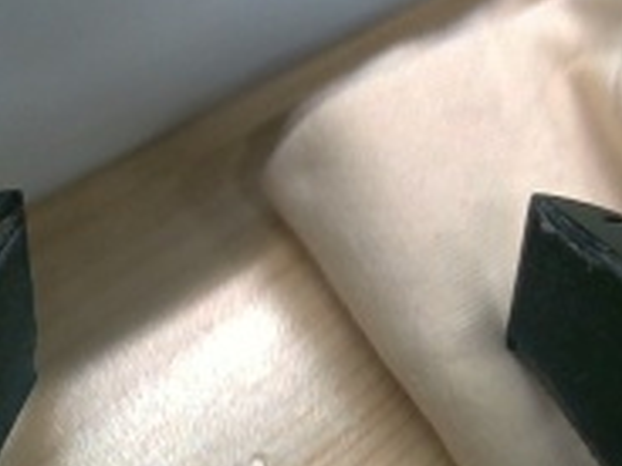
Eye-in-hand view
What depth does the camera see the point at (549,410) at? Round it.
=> 10 cm
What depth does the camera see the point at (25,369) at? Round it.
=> 10 cm
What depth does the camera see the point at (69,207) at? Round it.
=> 13 cm
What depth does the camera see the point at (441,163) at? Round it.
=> 13 cm
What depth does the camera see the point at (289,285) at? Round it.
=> 13 cm
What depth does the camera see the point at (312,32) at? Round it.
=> 15 cm
